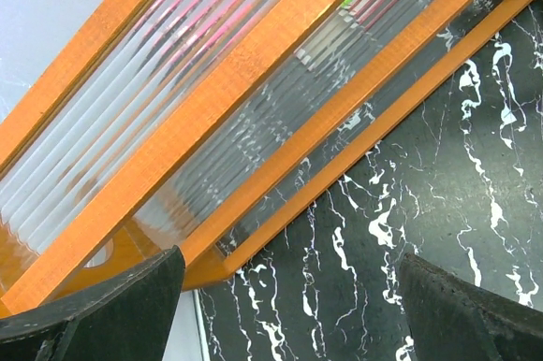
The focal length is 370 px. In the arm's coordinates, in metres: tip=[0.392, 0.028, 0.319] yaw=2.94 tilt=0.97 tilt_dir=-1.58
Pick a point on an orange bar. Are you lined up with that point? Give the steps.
Orange bar: at (304, 7)
Going straight down, the gripper lands at: (360, 245)
Error right in the image ≈ 0.003 m
Error up in the image ≈ 0.114 m
Image right, in the arm's axes = (cos(yaw), sin(yaw)) = (cos(2.94), sin(2.94)) = (-0.980, 0.200)
Image up, in the arm's axes = (-sin(yaw), cos(yaw)) = (-0.200, -0.980)
Move = error right · image right + error up · image up = 0.003 · (-0.980, 0.200) + 0.114 · (-0.200, -0.980) = (-0.026, -0.111) m
Target = tip + move = (0.392, 0.028) + (-0.026, -0.111) = (0.366, -0.083) m
Length of the move = √((-0.026)² + (-0.111)²) = 0.114 m
Lined up (within 0.02 m)? 0.114 ≥ 0.02, so no
